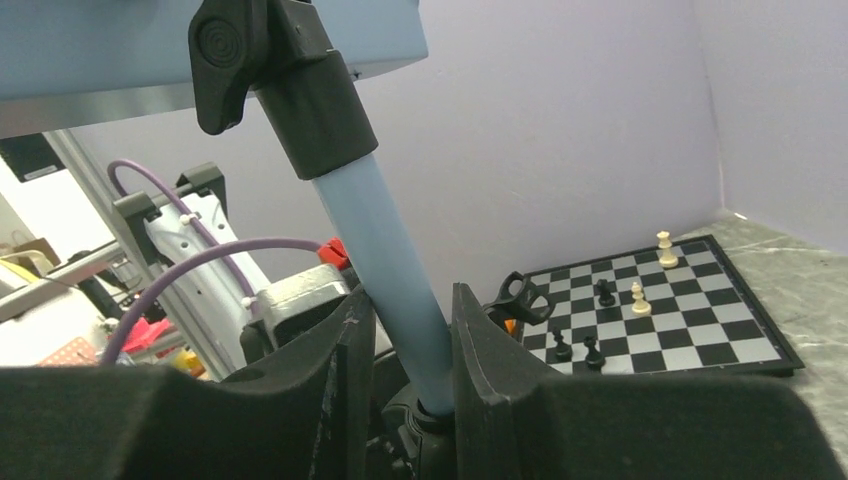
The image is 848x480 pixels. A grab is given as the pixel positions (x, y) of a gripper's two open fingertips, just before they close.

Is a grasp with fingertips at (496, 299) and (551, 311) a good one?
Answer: Yes

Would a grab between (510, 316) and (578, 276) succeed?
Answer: No

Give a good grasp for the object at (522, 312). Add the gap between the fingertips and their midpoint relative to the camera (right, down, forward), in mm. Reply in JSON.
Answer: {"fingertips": [[484, 325], [556, 287]], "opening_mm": 84, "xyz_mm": [89, 68, 434]}

